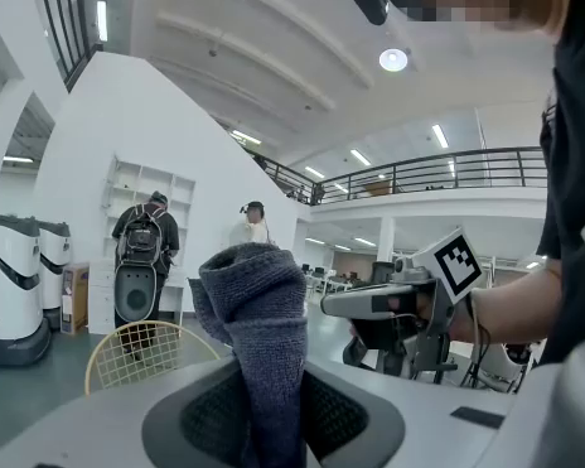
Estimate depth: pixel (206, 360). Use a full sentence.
The camera is separated from pixel (206, 360) by 145.3 cm.
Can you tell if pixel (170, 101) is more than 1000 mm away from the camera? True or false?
true
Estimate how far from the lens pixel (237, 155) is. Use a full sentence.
Looking through the camera, pixel (237, 155) is about 287.6 cm away.
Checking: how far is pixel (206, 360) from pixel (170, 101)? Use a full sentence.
The direct distance between pixel (206, 360) and pixel (170, 101) works out to 335.1 cm.
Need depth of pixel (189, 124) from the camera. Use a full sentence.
From the lens, pixel (189, 124) is about 236.3 cm away.
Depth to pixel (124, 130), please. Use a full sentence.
Along the camera's viewing axis, pixel (124, 130) is 179.9 cm out.
